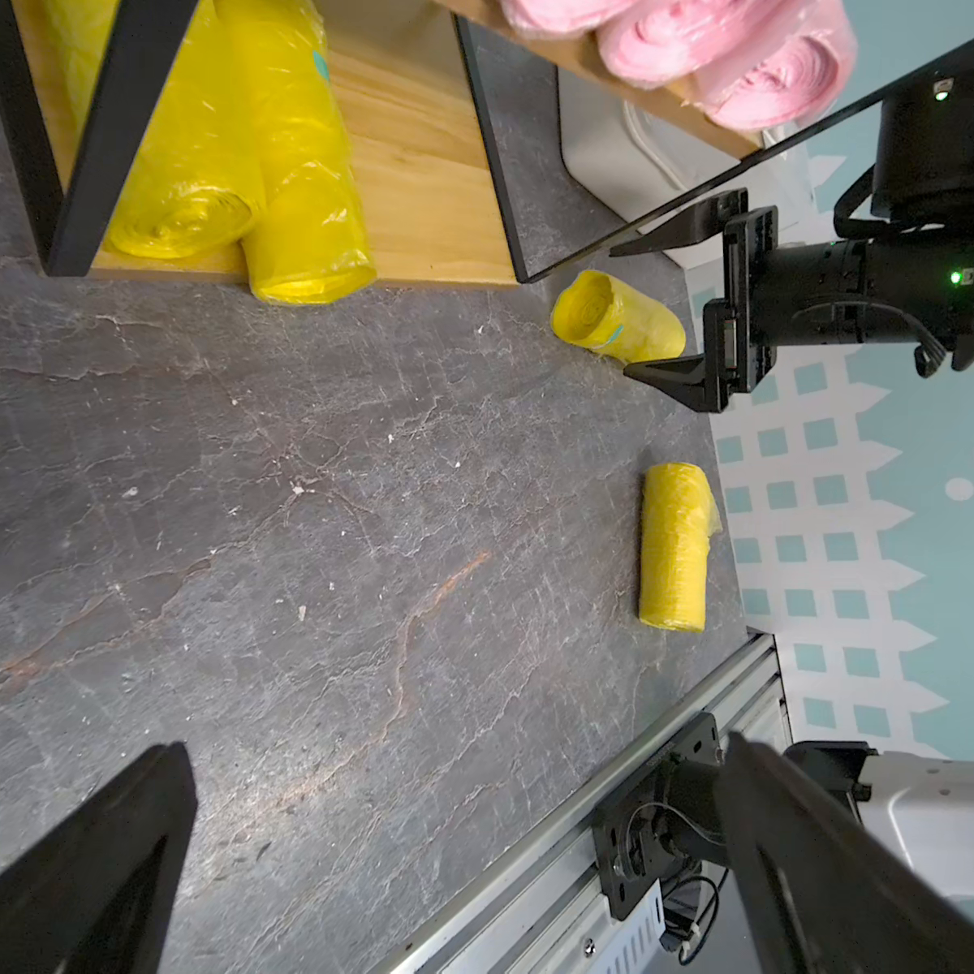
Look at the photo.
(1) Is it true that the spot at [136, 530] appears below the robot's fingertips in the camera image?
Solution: no
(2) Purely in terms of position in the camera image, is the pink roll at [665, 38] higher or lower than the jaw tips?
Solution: higher
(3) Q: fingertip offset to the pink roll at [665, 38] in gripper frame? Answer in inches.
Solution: right: 2.5, up: 4.8 and forward: 5.4
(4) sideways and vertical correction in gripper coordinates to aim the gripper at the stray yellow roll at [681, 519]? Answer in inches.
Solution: right: 7.5 and down: 5.6
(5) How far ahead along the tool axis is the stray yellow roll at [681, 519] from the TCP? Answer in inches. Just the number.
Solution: 12.4
